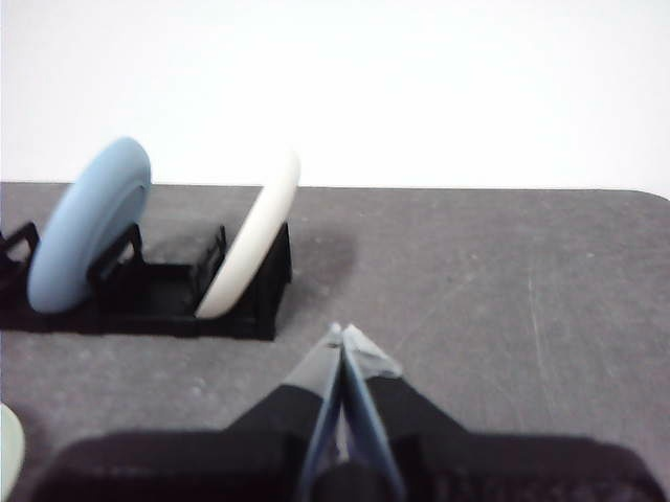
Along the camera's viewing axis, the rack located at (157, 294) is fifty-four centimetres out.
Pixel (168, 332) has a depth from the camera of forty-eight centimetres.
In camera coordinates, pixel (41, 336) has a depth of forty-eight centimetres.
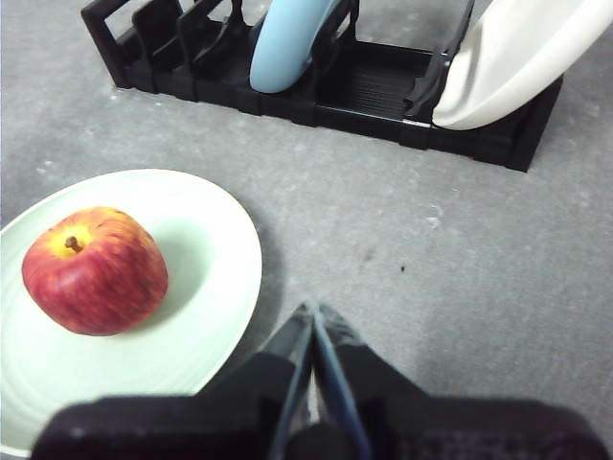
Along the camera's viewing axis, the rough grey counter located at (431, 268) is twenty-nine centimetres out.
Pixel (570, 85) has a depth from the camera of thirty-nine centimetres.
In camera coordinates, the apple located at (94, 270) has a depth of twenty-three centimetres.
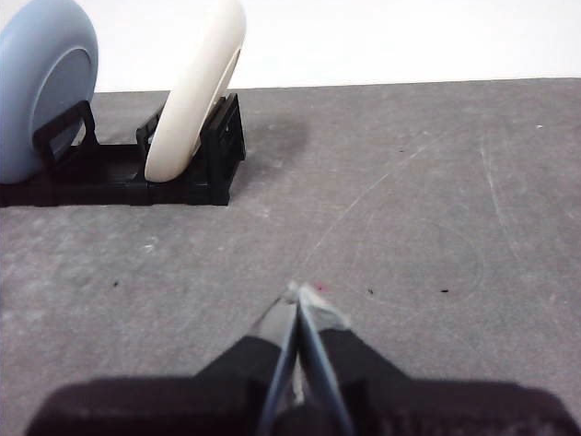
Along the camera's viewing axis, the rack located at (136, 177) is forty-two centimetres out.
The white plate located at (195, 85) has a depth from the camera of thirty-two centimetres.
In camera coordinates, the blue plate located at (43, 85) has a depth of thirty-seven centimetres.
